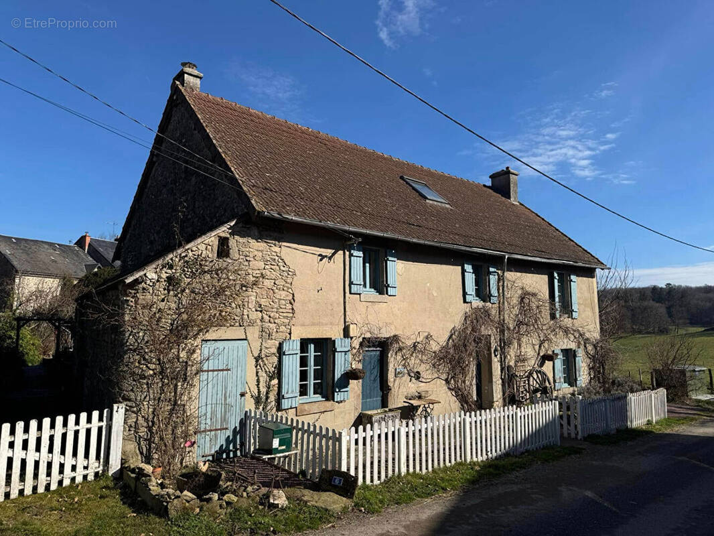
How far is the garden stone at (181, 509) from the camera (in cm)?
550.0
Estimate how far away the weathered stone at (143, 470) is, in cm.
659.8
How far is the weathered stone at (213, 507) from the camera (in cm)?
557.4
